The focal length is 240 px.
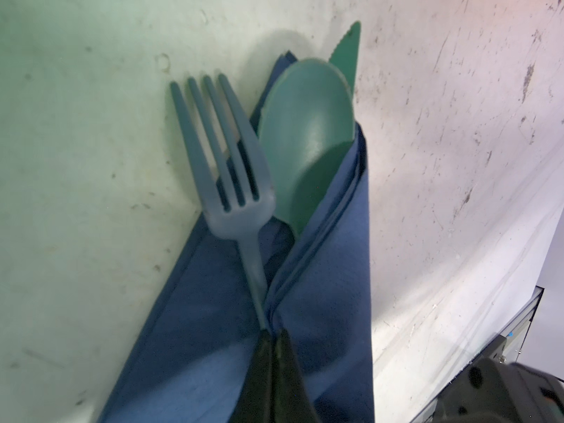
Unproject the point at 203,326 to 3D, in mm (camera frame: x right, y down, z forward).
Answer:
(-30, 41, 91)

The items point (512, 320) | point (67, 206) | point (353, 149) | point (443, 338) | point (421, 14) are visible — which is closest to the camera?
point (67, 206)

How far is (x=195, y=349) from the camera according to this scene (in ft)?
0.30

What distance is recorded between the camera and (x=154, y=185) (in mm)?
72

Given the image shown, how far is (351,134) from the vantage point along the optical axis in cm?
9.1

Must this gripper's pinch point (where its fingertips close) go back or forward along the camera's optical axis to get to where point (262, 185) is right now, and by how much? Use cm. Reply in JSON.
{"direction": "back", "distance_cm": 2.2}

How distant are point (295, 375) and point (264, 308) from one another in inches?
1.12

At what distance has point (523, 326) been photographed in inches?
19.56

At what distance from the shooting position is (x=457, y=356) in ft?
0.99

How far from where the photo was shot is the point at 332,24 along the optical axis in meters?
0.09

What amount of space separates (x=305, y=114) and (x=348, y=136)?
0.02 meters

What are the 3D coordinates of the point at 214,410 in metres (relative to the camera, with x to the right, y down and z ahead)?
(-0.030, 0.082, 0.104)

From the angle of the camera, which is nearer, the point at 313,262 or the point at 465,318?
the point at 313,262

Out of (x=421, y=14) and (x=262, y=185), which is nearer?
(x=262, y=185)

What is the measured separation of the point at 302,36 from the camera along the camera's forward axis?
86 mm

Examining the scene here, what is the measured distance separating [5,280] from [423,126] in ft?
0.61

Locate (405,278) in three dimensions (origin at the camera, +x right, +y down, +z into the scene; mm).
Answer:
(90, 45, 176)

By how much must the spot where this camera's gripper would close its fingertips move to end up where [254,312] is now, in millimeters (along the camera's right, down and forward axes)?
(-8, -10, 6)

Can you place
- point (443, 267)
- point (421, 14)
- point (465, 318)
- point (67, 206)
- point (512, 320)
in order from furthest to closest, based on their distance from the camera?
point (512, 320) → point (465, 318) → point (443, 267) → point (421, 14) → point (67, 206)

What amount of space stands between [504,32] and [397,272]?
0.17 m

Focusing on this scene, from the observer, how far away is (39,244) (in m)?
0.06

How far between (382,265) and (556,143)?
1.083 feet

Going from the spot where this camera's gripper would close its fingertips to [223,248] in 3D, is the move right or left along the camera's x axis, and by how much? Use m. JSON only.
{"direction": "left", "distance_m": 0.018}

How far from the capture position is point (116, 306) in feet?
0.25

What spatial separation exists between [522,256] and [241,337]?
0.44 metres

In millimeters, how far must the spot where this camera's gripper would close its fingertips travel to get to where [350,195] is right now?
64
